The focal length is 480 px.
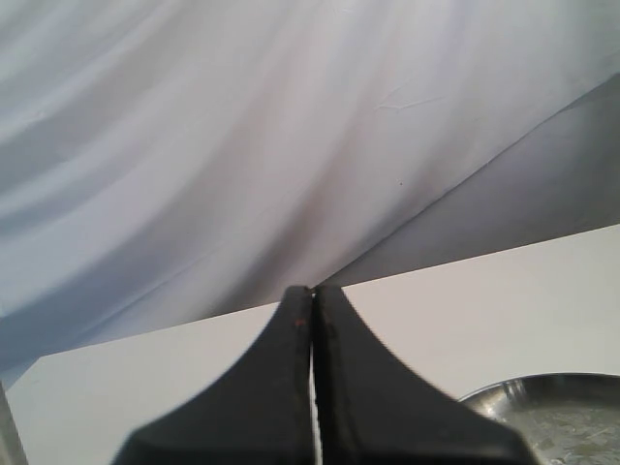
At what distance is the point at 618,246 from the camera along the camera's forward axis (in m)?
0.472

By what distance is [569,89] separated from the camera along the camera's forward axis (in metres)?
0.665

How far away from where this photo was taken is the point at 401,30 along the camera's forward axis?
631 mm

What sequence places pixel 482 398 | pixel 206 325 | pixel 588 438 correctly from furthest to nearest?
pixel 206 325 > pixel 482 398 > pixel 588 438

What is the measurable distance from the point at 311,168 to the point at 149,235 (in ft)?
0.840

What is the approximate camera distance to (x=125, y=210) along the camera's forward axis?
0.679 metres

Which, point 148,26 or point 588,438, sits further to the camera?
point 148,26

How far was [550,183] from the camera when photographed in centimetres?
71.8

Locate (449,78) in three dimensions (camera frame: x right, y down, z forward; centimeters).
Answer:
(19.1, -17.9, 65.0)

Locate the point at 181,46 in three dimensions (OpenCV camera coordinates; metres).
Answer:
(-0.164, -0.214, 0.622)

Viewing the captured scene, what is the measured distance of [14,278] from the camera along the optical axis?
27.10 inches

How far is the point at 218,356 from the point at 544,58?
0.563 meters

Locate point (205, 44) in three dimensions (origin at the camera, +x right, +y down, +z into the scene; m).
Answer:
(-0.133, -0.217, 0.623)

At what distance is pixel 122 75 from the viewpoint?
0.624 m

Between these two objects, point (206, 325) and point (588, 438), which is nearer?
point (588, 438)

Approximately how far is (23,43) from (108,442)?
0.490 meters

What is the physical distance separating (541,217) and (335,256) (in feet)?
1.051

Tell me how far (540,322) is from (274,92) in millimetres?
424

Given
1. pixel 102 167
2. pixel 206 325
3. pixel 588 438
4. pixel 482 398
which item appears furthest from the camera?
pixel 102 167

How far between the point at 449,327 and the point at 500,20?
426 millimetres

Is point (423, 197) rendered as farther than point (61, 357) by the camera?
Yes

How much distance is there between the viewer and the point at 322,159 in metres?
0.677

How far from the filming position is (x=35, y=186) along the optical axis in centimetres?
65.9
